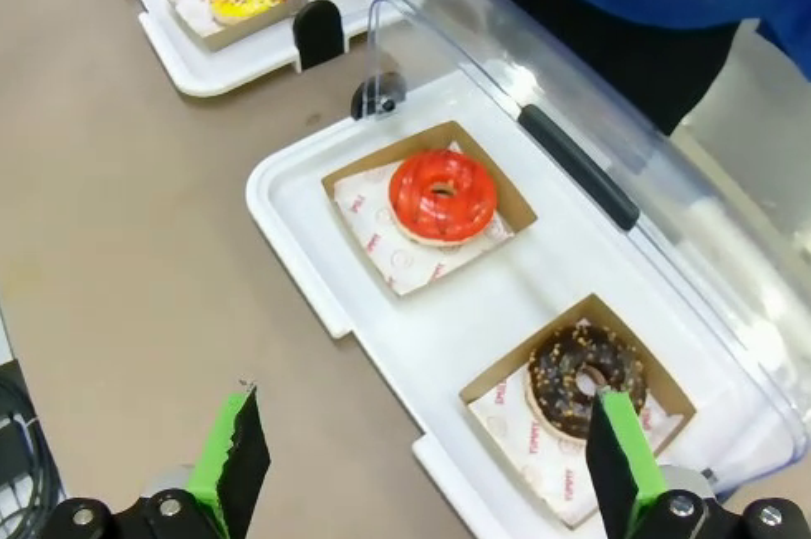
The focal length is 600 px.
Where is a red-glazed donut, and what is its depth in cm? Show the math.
Position in the image: (441, 190)
Opposite edges: (389, 196), (495, 196)
Size in the image = 495 - 389 = 106 px
Actual size ~ 9.0 cm
Distance from the camera = focal length * actual size / size in the image = 600 * 9.0 / 106 = 50.9 cm
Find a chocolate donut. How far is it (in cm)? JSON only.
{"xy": [585, 351], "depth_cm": 43.7}
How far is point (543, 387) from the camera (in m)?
0.422
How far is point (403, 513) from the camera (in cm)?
40.7
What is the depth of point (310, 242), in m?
0.503
